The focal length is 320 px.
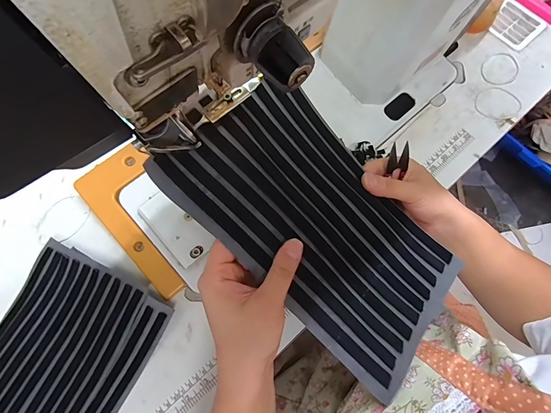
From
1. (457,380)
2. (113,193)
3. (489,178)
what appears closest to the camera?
(457,380)

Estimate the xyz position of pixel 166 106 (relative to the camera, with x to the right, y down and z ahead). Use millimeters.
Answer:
(-61, -56, 186)

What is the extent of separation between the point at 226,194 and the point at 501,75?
1.577ft

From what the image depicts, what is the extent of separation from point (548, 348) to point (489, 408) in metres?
0.156

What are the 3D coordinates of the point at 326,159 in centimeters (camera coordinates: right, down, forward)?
(4.9, -4.5, 29.7)

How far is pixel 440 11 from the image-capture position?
0.310m

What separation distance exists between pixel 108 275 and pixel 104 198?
100 millimetres

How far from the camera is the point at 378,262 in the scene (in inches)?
11.35

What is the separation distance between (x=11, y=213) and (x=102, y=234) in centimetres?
13.2

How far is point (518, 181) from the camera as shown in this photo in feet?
3.735

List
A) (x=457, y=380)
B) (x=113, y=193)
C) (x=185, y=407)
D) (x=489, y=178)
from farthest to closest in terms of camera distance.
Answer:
1. (x=489, y=178)
2. (x=113, y=193)
3. (x=185, y=407)
4. (x=457, y=380)

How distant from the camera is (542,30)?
480 mm

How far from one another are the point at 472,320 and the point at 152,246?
0.485m

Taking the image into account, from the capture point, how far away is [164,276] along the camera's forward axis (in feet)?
1.362

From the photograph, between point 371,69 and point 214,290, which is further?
point 371,69

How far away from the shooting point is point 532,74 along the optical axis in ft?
1.492

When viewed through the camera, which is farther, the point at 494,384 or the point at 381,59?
the point at 381,59

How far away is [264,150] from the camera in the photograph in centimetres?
26.9

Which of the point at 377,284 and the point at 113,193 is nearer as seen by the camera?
the point at 377,284

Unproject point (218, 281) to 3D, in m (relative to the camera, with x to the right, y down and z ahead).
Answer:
(-0.042, 0.057, 0.247)

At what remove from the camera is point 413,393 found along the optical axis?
0.248 metres

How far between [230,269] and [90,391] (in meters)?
0.267

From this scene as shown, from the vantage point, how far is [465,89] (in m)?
0.464
